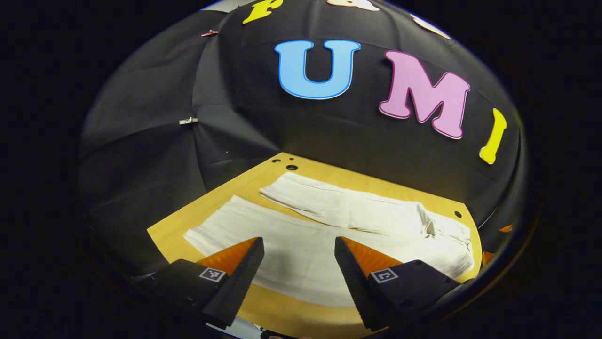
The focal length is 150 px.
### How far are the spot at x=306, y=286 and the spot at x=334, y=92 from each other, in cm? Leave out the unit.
64.8

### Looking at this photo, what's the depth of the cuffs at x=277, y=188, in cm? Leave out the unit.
52.6

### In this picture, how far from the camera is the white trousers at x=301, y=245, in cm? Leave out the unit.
31.8

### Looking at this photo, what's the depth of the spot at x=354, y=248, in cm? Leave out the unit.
11.8

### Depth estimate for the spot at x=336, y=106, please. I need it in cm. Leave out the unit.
50.9

